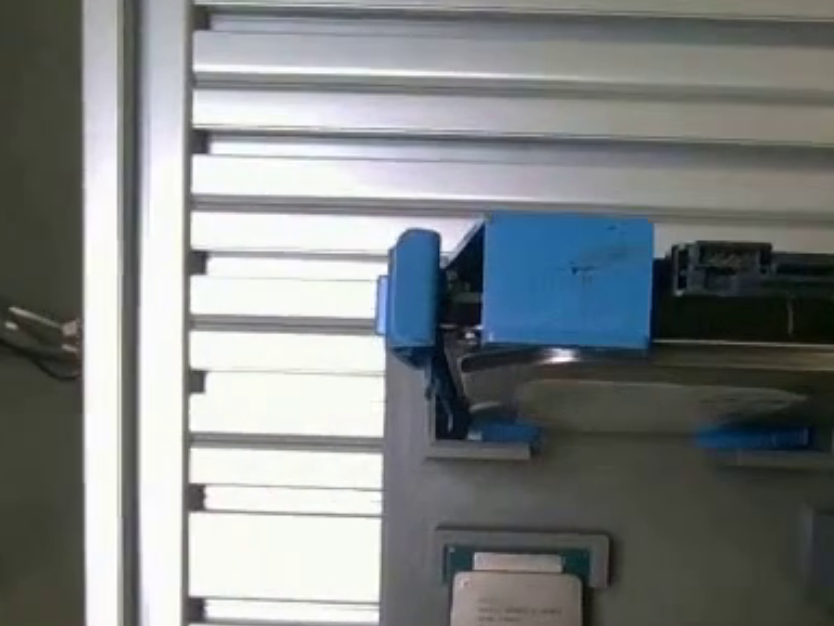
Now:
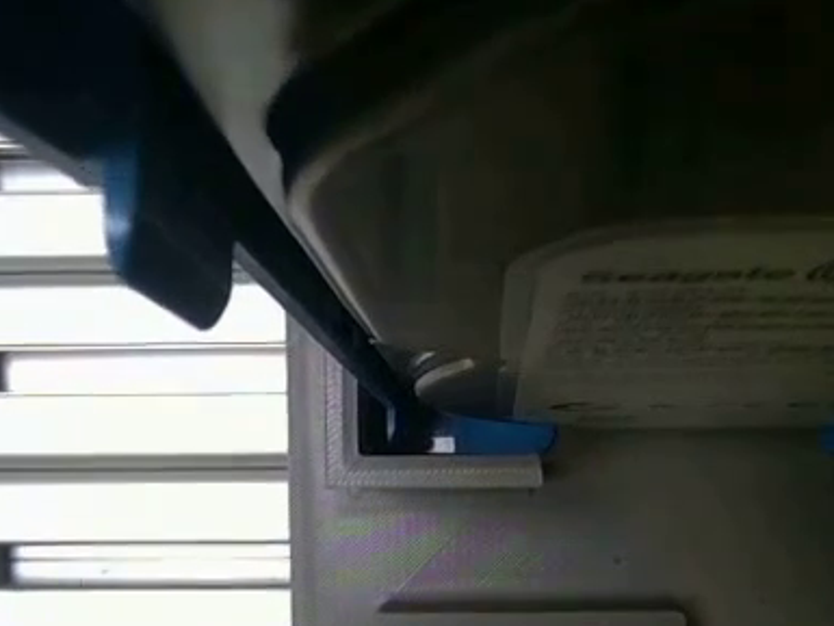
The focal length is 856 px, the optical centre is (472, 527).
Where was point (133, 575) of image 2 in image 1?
[285, 506]
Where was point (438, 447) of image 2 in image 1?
[472, 436]
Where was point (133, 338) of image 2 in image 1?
[291, 366]
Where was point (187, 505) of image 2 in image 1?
[320, 465]
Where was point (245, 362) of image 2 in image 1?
[358, 381]
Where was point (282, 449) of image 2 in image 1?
[380, 434]
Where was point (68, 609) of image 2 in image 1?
[245, 525]
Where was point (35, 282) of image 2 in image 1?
[235, 329]
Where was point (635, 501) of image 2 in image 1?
[584, 472]
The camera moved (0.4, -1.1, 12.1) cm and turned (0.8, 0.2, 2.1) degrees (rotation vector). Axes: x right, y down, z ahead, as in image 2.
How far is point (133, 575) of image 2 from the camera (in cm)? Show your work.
In image 1: (285, 506)
Lens distortion: small
With the camera's turn undone = (285, 506) rotated by (-0.8, -0.2, -2.1) degrees = (281, 525)
Disparity in x = 281 - 133 = 148 px
Pixels from centre = 281 - 472 = -191 px
Depth = (focal length × move right - pixels from centre × move ahead) / disparity = (856 × 0.4 - (-191) × 12.1) / 148 = (342.4 - (-2311.1)) / 148 = 2653.5 / 148 = 17.9 cm
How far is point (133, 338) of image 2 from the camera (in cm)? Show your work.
In image 1: (291, 366)
Lens distortion: small
With the camera's turn undone = (291, 366) rotated by (-0.8, -0.2, -2.1) degrees = (283, 385)
Disparity in x = 283 - 133 = 150 px
Pixels from centre = 283 - 472 = -189 px
Depth = (focal length × move right - pixels from centre × move ahead) / disparity = (856 × 0.4 - (-189) × 12.1) / 150 = (342.4 - (-2286.9)) / 150 = 2629.3 / 150 = 17.5 cm
